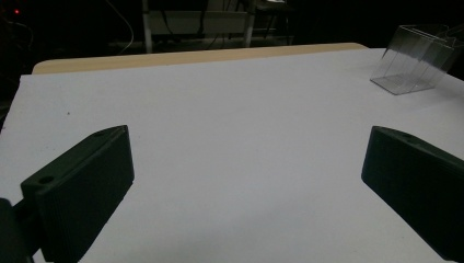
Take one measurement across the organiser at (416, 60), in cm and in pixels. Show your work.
True span ≈ 15.5 cm
Edges: (398, 95), (438, 24)
Apparent span = √((438 - 398)² + (95 - 24)²) = 81 px
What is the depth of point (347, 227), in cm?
20.9
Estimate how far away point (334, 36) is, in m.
1.436
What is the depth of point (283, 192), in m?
0.230
